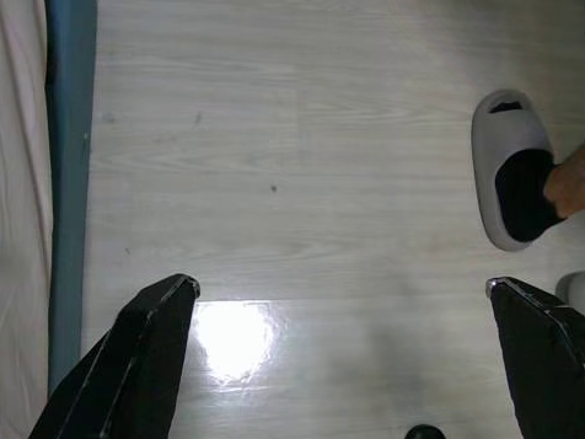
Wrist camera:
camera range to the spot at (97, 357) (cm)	7.9
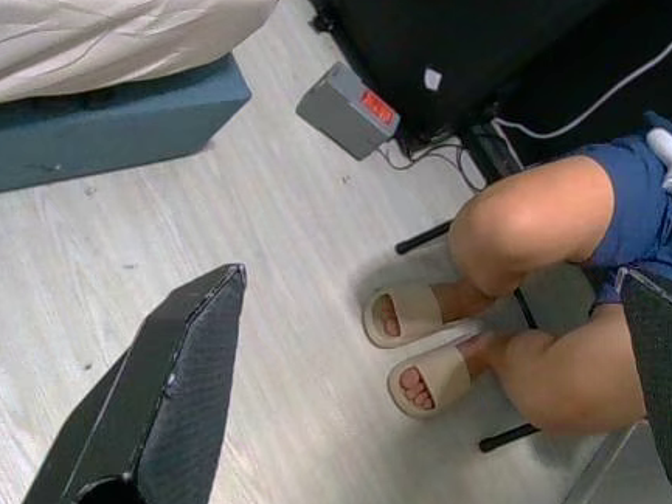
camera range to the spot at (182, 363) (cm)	8.4
